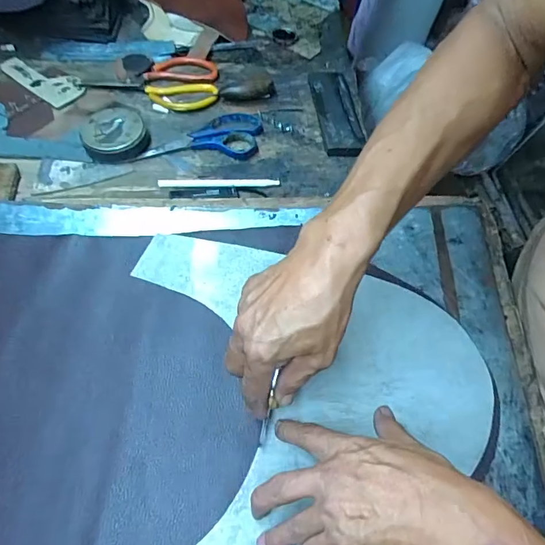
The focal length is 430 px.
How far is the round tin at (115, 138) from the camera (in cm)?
53.8
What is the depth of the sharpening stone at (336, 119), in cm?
59.0
